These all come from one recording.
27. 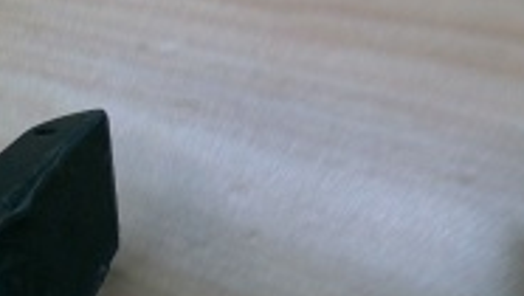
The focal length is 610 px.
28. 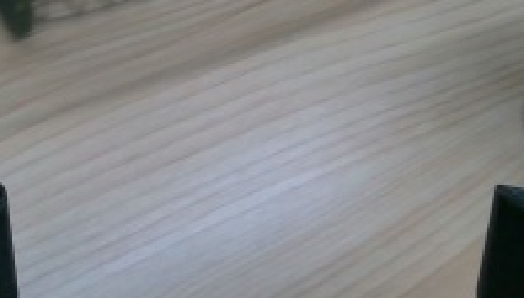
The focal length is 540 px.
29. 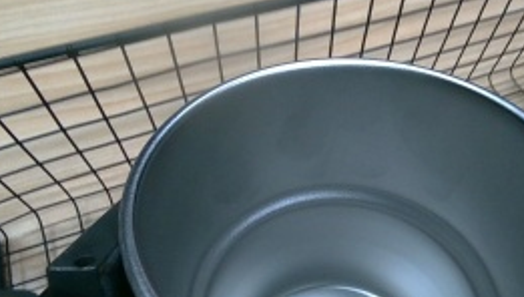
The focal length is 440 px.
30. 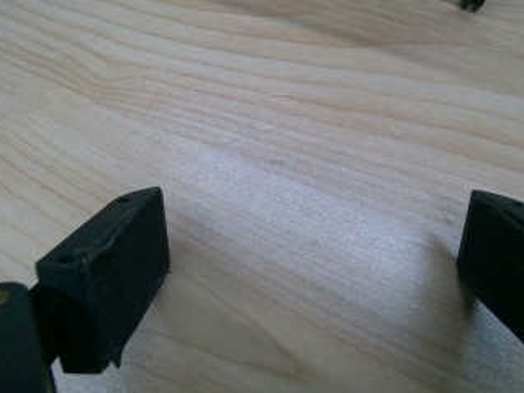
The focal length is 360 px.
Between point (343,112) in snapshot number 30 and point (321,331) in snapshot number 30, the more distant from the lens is point (343,112) in snapshot number 30.
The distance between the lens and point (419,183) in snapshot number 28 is 173 mm.
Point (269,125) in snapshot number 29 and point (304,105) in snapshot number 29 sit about 8 mm from each other.
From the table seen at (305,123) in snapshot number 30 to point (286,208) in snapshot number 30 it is 33 mm.
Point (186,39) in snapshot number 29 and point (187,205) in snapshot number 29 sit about 162 mm from each other.
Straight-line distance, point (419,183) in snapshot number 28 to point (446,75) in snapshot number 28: 54 mm.
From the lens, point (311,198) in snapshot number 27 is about 111 mm away.
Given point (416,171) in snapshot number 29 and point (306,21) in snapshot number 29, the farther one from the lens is point (306,21) in snapshot number 29.
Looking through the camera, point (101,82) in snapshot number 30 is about 135 mm away.
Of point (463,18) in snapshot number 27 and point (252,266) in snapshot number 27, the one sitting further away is point (463,18) in snapshot number 27.
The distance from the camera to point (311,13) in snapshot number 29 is 240 mm.
